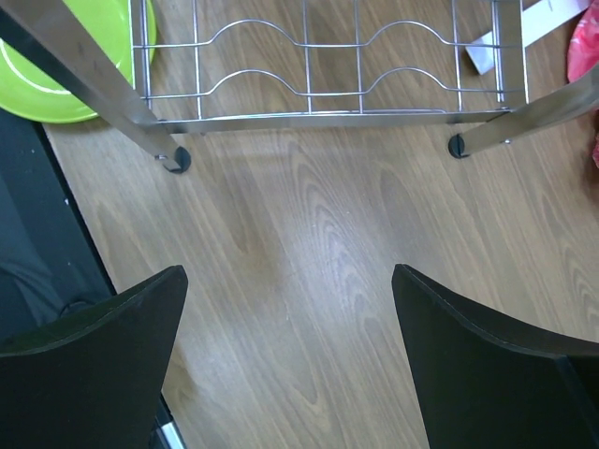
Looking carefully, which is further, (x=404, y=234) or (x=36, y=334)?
(x=404, y=234)

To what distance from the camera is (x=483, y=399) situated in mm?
75

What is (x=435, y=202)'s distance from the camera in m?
0.35

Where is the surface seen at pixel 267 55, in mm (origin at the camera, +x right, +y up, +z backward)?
(-31, 152, -326)

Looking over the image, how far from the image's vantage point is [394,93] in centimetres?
34.1

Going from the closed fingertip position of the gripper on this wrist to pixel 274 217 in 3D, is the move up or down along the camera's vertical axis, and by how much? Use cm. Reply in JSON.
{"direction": "up", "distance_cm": 2.8}

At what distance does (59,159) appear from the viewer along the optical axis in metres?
0.30

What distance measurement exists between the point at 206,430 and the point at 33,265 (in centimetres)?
20.2

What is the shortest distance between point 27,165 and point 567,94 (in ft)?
1.30

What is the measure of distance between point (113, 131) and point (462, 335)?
0.32 m

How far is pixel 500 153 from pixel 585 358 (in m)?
0.36

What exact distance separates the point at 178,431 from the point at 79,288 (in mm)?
149

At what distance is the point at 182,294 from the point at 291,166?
0.20 meters

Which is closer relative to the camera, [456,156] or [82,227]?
[82,227]

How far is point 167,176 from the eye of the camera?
0.31m

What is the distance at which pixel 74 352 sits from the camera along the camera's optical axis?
0.253 feet

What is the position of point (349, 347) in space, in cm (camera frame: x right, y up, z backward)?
(4.4, -11.1, -33.6)

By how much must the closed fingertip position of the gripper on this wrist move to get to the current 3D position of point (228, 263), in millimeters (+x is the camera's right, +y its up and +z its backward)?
(-58, -13, -172)

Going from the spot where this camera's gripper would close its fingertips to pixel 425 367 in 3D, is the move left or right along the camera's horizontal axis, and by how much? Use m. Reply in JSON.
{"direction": "right", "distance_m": 0.044}

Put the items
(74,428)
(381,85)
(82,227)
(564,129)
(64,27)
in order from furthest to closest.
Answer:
1. (564,129)
2. (381,85)
3. (82,227)
4. (64,27)
5. (74,428)

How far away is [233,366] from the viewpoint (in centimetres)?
32.2

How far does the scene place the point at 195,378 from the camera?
0.32m

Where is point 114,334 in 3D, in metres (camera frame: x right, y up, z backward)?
(-0.048, -0.028, -0.093)

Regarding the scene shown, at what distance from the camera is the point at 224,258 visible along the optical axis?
0.32m

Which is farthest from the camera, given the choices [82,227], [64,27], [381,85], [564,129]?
[564,129]

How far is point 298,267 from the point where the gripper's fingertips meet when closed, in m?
0.18

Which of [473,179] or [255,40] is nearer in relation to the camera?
[255,40]
